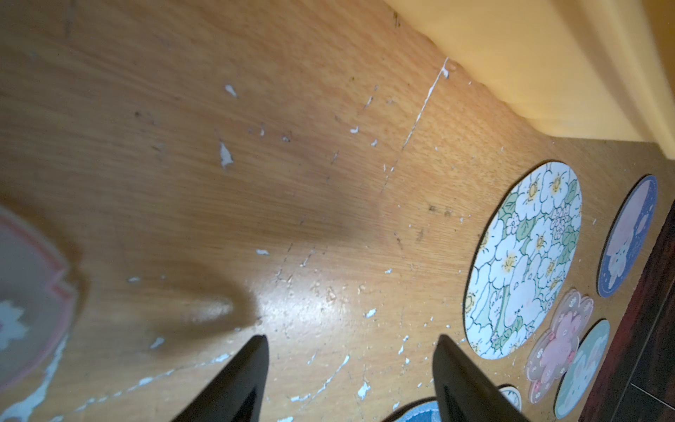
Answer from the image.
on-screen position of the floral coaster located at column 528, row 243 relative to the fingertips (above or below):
above
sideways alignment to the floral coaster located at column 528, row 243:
right by 0.17 metres
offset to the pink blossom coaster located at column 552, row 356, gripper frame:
right by 0.28 metres / down by 0.22 metres / forward by 0.14 metres
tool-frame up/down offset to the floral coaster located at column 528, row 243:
down by 0.03 metres
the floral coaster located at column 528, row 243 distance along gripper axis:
0.12 metres
